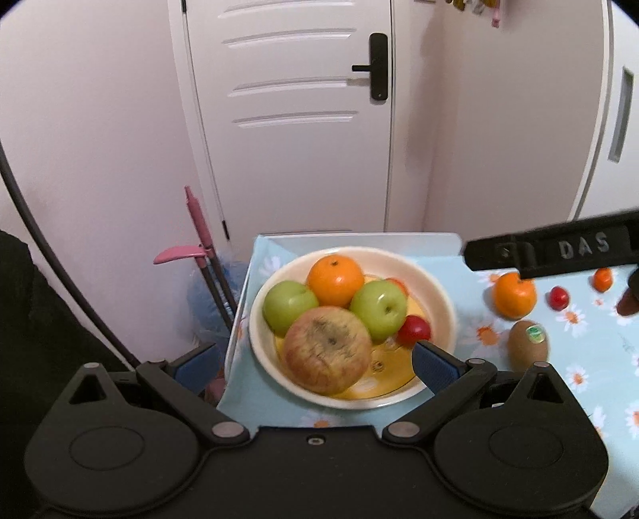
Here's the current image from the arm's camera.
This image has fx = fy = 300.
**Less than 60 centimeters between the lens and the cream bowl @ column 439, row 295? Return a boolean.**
True

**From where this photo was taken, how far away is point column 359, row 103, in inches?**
39.6 inches

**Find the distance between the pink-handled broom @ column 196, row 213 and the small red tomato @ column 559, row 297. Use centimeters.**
55.4 centimeters

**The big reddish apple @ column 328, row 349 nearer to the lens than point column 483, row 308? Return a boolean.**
True

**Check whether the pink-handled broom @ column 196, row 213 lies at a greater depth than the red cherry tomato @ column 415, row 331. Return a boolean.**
True

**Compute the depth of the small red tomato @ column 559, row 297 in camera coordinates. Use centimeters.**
29.3 centimeters

